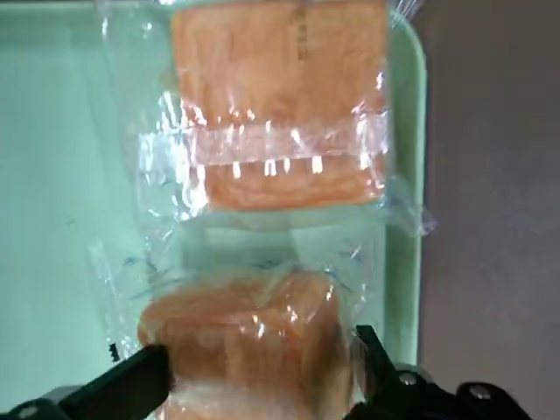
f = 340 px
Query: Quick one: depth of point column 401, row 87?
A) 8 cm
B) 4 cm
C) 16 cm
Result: C)
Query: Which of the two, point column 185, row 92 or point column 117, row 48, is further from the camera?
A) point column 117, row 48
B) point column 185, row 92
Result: A)
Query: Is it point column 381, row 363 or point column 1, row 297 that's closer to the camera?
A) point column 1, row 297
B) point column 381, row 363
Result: B)
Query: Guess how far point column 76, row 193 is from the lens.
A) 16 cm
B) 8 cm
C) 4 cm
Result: A)
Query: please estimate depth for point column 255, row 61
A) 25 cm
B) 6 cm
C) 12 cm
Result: C)
